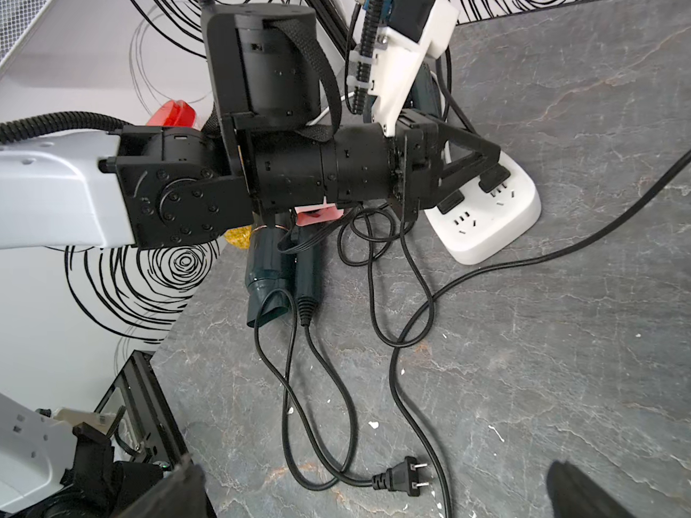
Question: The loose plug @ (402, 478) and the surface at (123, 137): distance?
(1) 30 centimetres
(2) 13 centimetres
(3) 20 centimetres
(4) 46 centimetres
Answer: (1)

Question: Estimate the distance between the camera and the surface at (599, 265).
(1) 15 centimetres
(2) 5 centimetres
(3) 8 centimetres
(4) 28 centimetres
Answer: (4)

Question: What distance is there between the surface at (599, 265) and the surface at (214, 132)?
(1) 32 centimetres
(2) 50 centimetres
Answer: (1)

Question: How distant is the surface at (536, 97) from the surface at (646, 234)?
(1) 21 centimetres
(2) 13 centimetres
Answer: (1)

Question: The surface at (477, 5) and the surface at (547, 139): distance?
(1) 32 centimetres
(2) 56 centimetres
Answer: (1)

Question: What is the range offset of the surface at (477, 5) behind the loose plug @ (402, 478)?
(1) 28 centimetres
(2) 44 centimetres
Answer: (1)

